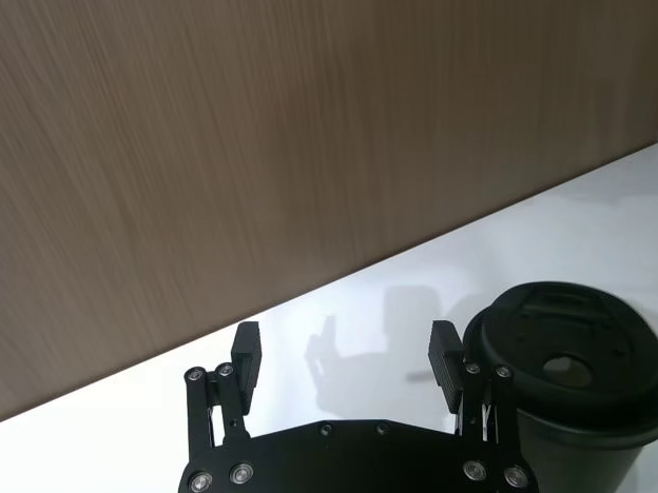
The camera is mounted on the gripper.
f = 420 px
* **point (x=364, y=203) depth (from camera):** 433 millimetres.
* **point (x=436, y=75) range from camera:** 416 millimetres.
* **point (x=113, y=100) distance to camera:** 292 millimetres.
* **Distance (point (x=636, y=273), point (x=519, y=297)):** 262 millimetres.
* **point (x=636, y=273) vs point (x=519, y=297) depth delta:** 179 millimetres.
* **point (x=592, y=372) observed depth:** 158 millimetres.
